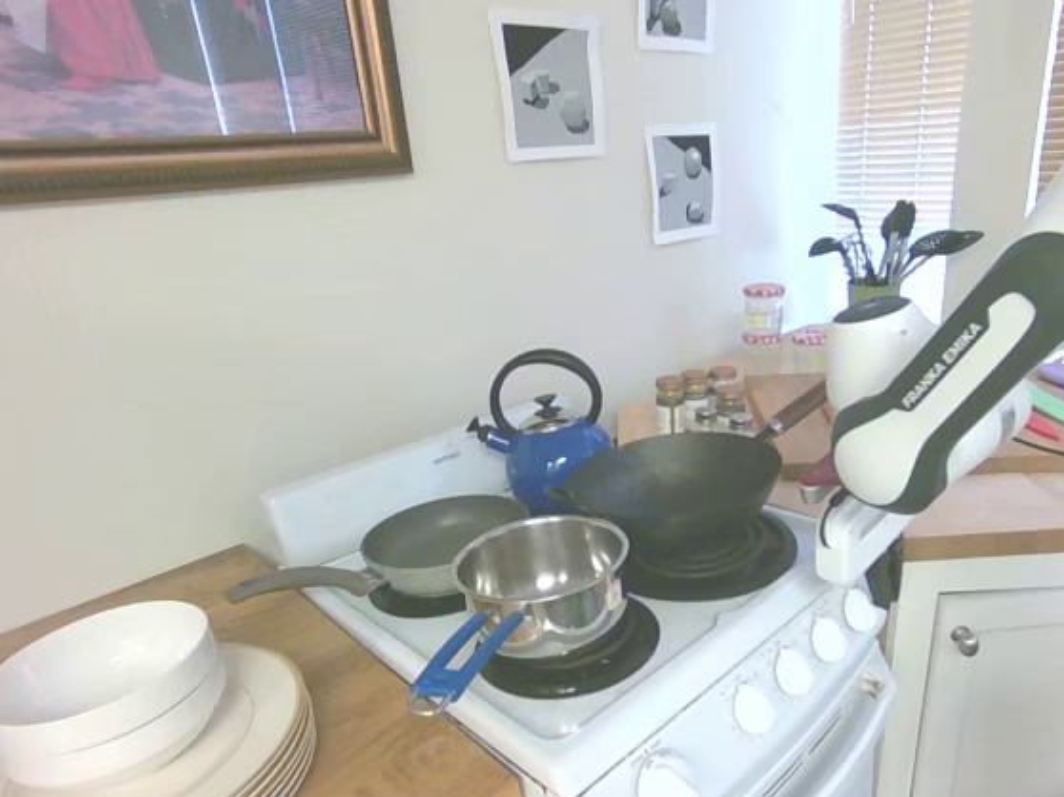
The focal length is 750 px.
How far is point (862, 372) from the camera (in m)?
0.66
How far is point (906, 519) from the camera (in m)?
0.78
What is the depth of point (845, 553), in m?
0.71
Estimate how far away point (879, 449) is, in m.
0.56
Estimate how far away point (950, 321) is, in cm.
49.6
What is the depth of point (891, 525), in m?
0.76
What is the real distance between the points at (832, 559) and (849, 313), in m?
0.23
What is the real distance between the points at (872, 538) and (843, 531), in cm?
5.4
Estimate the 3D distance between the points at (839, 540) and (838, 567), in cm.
3.0
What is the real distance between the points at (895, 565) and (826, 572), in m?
0.12
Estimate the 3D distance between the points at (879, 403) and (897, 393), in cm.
1.9
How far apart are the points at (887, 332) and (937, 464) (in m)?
0.15
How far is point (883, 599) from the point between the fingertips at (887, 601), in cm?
1.4
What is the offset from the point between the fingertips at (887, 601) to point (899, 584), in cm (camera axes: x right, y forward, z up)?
0.6, -1.6, 2.2
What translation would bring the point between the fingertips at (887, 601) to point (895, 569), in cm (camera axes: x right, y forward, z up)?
-0.3, -3.1, 4.1
